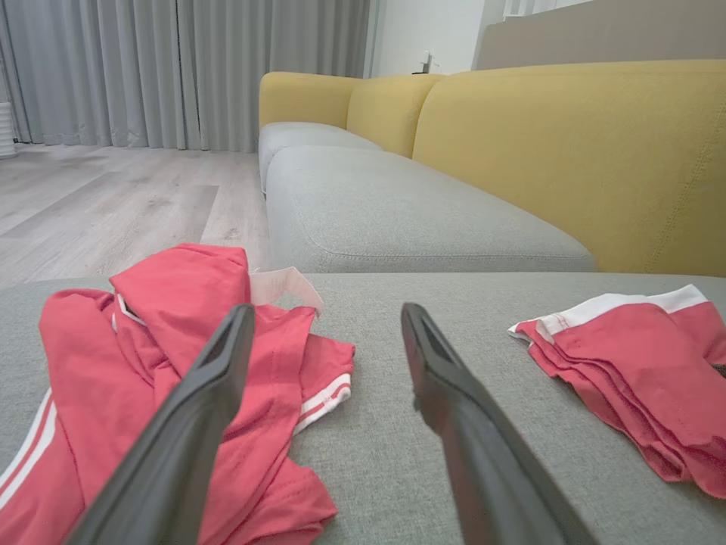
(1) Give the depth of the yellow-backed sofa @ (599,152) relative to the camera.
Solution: The depth is 0.775 metres.
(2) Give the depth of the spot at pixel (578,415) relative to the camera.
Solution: The depth is 0.234 metres.
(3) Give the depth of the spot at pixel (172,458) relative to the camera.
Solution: The depth is 0.056 metres.
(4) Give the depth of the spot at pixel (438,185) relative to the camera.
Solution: The depth is 0.950 metres.
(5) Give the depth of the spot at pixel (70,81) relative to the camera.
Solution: The depth is 2.789 metres.
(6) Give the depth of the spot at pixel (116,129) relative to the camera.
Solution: The depth is 3.027 metres.
